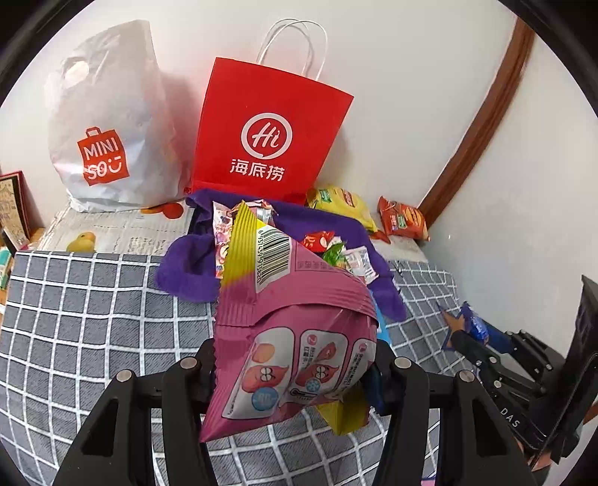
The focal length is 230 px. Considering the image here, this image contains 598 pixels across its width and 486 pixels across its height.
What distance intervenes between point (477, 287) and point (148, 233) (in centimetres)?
79.2

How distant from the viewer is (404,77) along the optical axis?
1.155 feet

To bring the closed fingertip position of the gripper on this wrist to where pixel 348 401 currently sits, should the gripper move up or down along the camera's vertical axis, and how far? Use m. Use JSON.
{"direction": "down", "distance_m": 0.029}

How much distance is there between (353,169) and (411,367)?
54.5 cm

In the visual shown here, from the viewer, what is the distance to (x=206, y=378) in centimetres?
7.3

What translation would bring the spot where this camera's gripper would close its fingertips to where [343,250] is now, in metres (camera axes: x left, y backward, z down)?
(-0.089, -0.278, -0.050)

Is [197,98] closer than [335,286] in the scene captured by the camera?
No

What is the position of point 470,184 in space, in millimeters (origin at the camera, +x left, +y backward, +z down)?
(-542, -525, -230)

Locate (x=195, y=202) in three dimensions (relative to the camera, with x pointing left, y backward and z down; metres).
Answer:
(0.166, -0.353, -0.095)

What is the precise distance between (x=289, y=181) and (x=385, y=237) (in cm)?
30.1

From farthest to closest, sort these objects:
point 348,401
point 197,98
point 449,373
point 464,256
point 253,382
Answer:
point 464,256 > point 197,98 > point 449,373 > point 348,401 > point 253,382

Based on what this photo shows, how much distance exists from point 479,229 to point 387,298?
0.452 meters

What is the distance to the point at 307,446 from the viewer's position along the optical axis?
0.180 m

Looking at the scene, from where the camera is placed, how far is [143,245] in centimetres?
28.9

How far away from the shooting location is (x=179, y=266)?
0.247 m

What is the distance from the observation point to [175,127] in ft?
1.138

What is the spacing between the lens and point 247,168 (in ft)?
1.220

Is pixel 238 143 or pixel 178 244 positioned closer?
pixel 178 244

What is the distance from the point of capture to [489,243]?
1.557 ft

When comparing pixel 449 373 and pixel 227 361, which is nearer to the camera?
pixel 227 361

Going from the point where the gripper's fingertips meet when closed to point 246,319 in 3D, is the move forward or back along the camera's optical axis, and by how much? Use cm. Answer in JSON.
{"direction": "back", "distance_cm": 5.3}

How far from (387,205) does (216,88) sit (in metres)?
0.519

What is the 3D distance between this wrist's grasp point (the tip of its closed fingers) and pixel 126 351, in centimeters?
20.0

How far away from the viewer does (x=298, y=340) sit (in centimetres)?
6.8

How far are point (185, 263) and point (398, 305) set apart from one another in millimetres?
330

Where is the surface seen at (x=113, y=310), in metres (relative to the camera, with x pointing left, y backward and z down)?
(0.213, -0.205, 0.060)

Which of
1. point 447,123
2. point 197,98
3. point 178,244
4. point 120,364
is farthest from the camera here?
point 447,123
